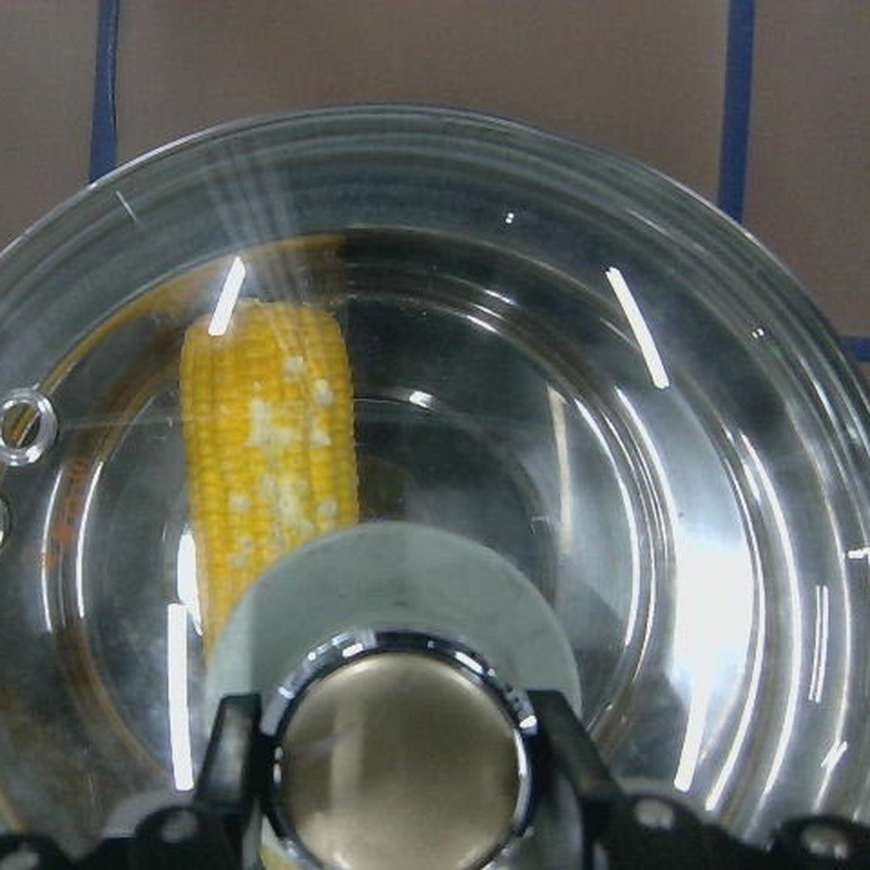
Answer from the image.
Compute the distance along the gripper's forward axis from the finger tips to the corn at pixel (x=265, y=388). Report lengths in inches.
2.8

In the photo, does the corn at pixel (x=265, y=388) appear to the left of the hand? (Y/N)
Y.

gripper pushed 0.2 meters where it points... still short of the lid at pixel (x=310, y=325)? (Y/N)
N.

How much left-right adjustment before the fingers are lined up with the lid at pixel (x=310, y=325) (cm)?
left 1.7

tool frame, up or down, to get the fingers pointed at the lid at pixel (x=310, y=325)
up

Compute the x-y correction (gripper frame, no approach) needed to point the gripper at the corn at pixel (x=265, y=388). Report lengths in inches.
left 1.1, up 2.5

